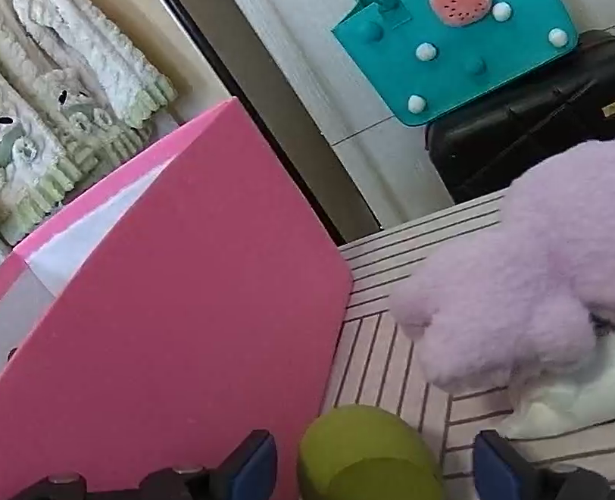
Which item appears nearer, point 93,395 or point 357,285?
point 93,395

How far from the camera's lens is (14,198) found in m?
0.87

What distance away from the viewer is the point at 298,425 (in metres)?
0.20

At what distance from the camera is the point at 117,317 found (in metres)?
0.15

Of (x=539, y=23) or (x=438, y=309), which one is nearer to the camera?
(x=438, y=309)

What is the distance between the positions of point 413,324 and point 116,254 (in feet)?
0.29

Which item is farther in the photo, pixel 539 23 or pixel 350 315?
pixel 539 23

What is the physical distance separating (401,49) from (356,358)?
60.7 cm

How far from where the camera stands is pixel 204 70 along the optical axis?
1135mm

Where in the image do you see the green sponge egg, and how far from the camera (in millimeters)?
(370,489), 135 millimeters

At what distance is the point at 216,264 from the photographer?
0.638ft

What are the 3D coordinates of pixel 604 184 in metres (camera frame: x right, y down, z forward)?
(0.082, -0.020, 0.142)

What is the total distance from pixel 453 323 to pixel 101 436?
3.72 inches

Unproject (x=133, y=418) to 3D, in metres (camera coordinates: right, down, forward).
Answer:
(-0.047, 0.043, 0.140)

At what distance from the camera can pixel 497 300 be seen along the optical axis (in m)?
0.14

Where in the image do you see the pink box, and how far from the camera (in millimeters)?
(170, 329), 164 millimeters

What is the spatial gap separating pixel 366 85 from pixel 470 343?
2.919ft

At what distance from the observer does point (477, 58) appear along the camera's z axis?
722 mm

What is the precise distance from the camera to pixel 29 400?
116 millimetres
